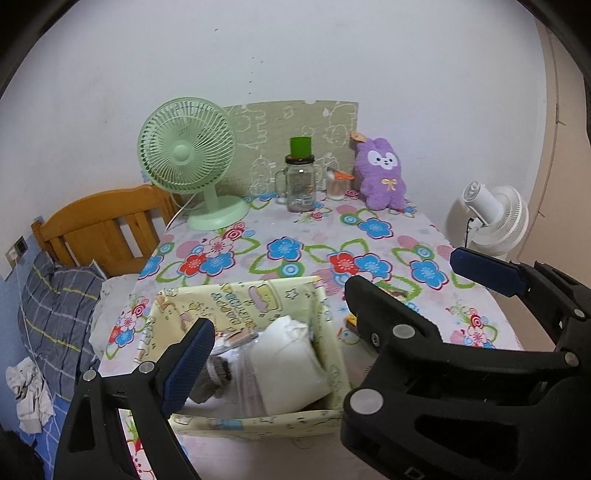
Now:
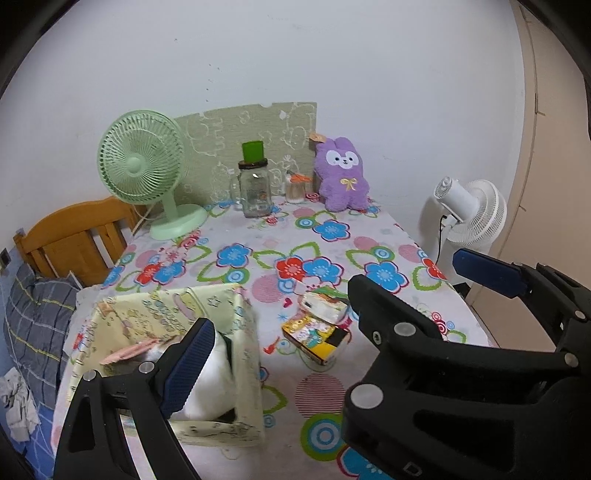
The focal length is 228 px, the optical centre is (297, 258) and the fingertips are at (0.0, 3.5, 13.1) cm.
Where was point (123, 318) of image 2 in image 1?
[182, 311]
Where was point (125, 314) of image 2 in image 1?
[185, 307]
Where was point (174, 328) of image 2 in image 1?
[241, 320]
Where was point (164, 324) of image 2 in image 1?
[230, 317]
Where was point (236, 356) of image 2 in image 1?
[332, 345]
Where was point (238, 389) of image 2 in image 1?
[341, 377]
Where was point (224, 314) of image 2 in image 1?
[298, 306]
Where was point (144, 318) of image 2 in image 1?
[209, 310]
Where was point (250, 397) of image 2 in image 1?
[348, 385]
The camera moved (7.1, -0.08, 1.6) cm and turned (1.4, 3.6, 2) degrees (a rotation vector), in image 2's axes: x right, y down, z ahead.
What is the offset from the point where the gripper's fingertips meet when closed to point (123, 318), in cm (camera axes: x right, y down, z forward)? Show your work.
In image 1: (182, 311)
Lens distortion: too large to triangulate
Depth ≈ 22.8 cm
Right of the camera ≈ -23.0 cm
Down from the camera ≈ 7.9 cm
From the fingertips = (right, down, depth) − fingertips = (-23.0, 7.9, 22.8) − (0.0, 3.5, 13.1) = (-23.0, 4.4, 9.7) cm
Between the fingers? no
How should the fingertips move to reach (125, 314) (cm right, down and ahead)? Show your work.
In image 1: (185, 307)
Lens distortion: too large to triangulate
Depth ≈ 22.5 cm
Right of the camera ≈ -22.3 cm
Down from the camera ≈ 7.3 cm
From the fingertips = (right, down, depth) − fingertips = (-22.3, 7.3, 22.5) − (0.0, 3.5, 13.1) = (-22.3, 3.8, 9.4) cm
Between the fingers? no
